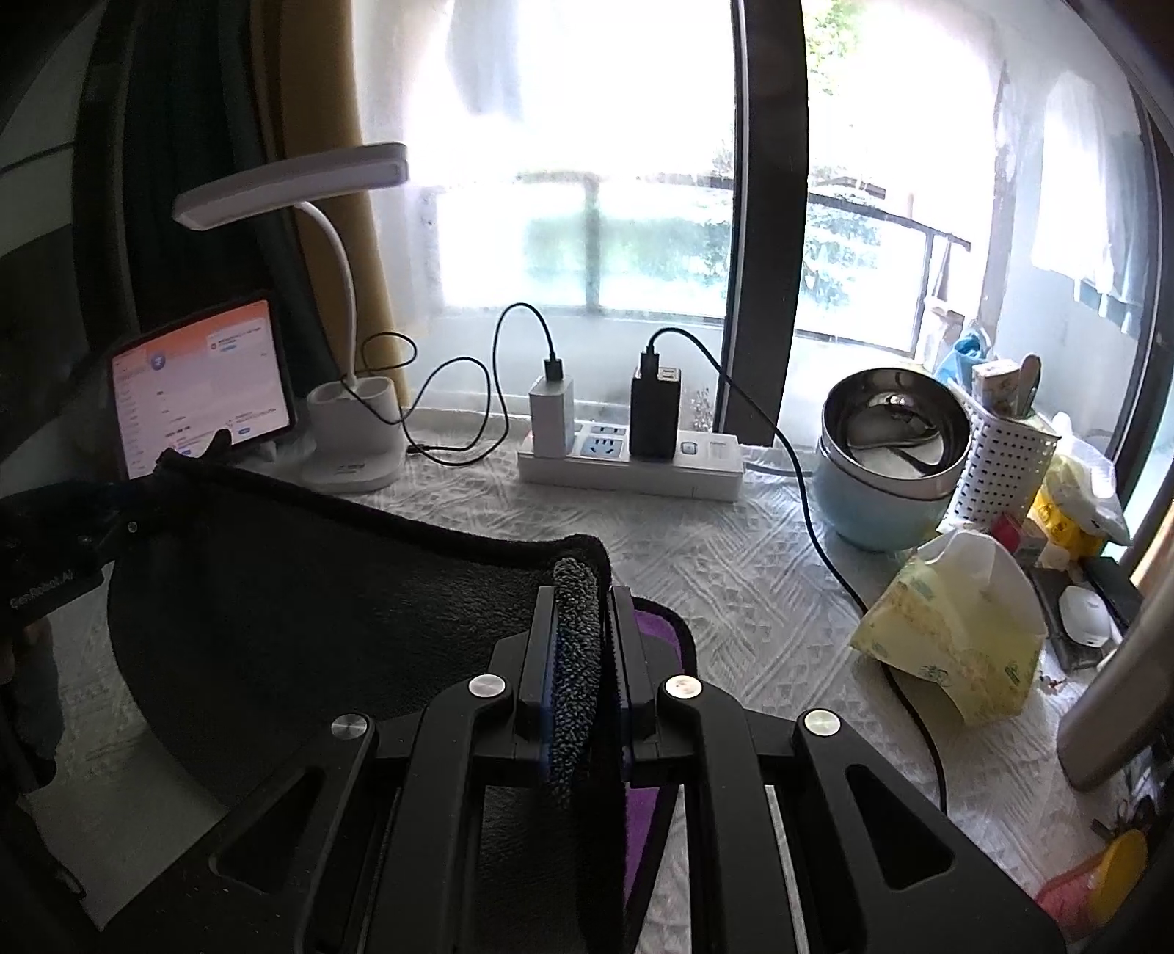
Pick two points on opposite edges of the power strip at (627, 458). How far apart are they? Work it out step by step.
Real span ≈ 19.0 cm
Edge pixels: (518, 449), (743, 469)
Span in the image = √((743 − 518)² + (469 − 449)²) = 226 px
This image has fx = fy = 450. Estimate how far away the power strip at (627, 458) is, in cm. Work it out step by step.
Depth = focal length × real span ÷ span in the image = 450 × 19.0 ÷ 226 = 37.8 cm
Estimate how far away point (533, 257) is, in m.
0.493
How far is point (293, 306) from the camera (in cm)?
41.6
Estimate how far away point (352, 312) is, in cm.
35.3
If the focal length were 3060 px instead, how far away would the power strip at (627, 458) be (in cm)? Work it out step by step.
Depth = focal length × real span ÷ span in the image = 3060 × 19.0 ÷ 226 = 257.3 cm
